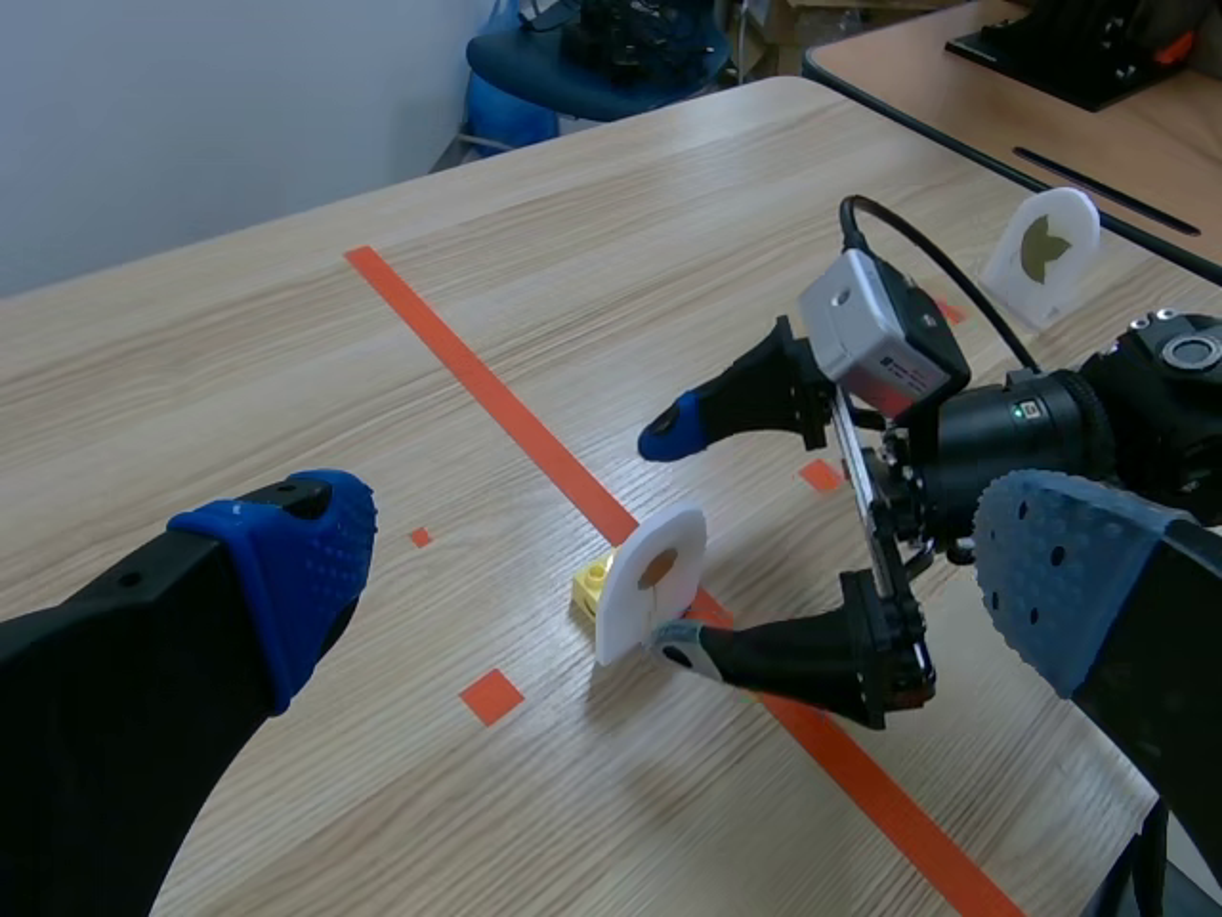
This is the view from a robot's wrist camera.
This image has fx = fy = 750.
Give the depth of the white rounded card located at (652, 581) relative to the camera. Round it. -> I'd say 30 centimetres.
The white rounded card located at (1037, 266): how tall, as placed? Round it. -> It stands 8 centimetres high.
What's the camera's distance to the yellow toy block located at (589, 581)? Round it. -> It's 34 centimetres away.
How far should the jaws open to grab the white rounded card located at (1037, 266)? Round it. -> 6 centimetres, roughly.
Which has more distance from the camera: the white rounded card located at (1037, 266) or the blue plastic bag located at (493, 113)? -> Farther: the blue plastic bag
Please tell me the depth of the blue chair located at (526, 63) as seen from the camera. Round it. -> That's 147 centimetres.
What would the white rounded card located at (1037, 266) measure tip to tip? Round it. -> around 9 centimetres
